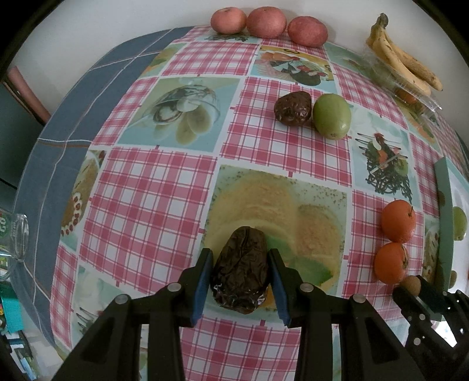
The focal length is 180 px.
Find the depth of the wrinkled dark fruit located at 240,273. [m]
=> About 0.097 m
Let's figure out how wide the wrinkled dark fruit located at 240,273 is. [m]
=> About 0.032 m
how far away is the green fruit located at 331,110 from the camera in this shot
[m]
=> About 0.129 m
